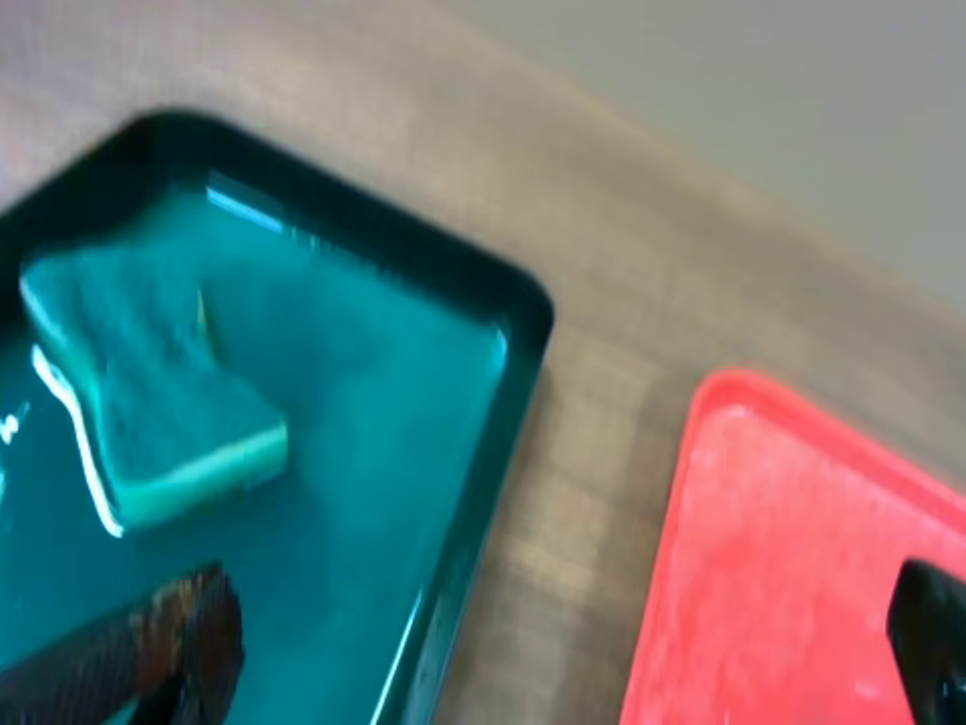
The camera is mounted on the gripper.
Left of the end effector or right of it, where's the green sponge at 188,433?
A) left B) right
A
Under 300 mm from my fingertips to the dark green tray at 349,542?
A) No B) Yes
B
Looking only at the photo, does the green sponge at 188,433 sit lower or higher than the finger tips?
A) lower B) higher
B
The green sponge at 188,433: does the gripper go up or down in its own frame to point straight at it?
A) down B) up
A
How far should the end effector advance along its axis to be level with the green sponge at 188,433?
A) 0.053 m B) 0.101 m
B
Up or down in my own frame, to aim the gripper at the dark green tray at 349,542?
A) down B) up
A
